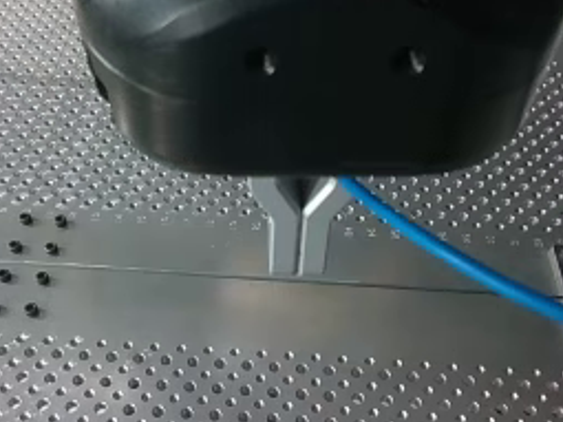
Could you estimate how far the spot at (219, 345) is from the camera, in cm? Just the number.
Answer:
49.7
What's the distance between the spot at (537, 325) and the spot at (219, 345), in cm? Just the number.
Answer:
24.5
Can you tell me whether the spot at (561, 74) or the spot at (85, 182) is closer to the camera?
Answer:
spot at (85, 182)
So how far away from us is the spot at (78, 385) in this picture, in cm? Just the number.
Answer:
47.0
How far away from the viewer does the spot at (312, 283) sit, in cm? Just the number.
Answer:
54.1
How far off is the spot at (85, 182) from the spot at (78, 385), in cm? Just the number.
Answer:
20.2
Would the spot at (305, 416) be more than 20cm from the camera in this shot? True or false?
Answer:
true
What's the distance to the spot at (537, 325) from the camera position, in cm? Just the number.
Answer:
52.7
